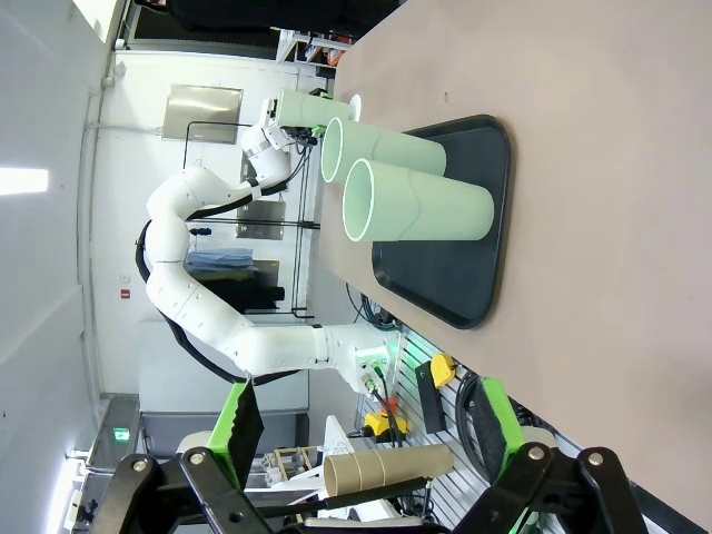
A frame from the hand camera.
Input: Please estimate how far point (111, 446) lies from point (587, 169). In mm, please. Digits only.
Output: 4914
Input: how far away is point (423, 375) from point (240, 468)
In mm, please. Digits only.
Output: 750
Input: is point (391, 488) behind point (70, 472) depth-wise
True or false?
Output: False.
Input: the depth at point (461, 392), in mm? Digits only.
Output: 706
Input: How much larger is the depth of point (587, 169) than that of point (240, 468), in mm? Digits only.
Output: 205
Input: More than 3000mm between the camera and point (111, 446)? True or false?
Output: True.
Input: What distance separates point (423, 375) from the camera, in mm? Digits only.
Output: 830
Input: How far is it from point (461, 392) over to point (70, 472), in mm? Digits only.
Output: 3953
